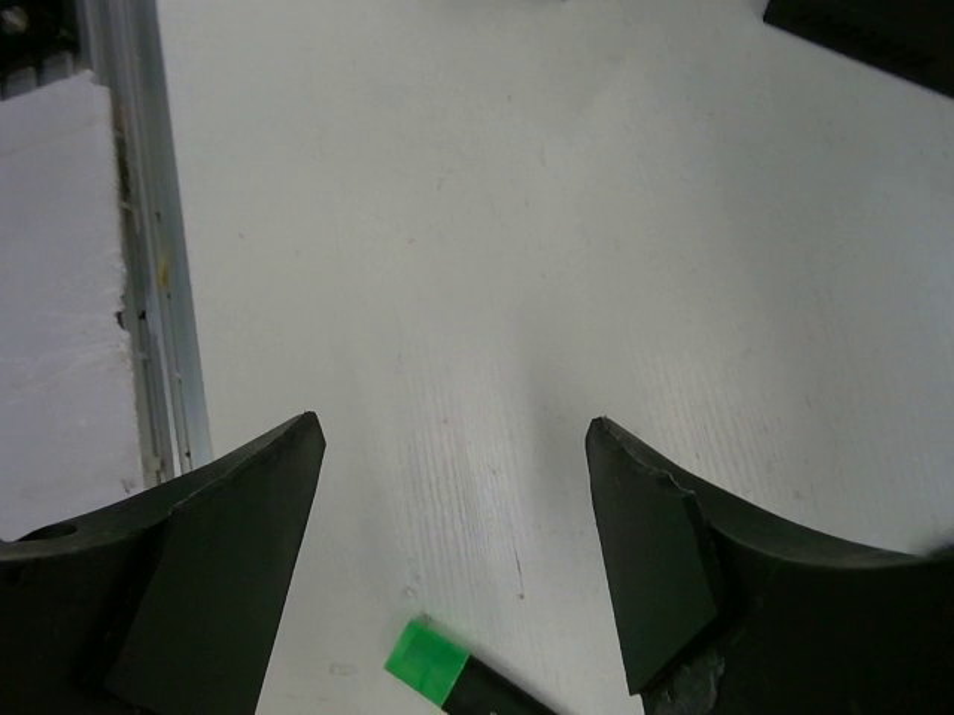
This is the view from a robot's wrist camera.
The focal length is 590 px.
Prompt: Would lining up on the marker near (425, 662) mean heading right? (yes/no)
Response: no

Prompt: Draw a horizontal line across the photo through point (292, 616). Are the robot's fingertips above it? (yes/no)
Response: yes

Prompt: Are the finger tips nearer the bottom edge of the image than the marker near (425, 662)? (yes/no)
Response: no

